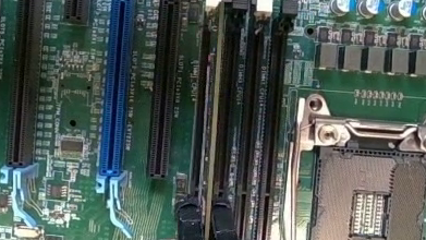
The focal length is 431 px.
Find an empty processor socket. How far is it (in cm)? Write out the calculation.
Pixel: (370, 204)
Opposite edges: (314, 206), (421, 216)
Size in the image = sqrt((421 - 314)**2 + (216 - 206)**2) = 107 px
Physical size ~ 4.9 cm
Depth = focal length * physical size / size in the image = 431 * 4.9 / 107 = 19.7 cm
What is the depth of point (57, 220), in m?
0.20
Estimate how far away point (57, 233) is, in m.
0.20
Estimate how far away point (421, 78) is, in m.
0.19
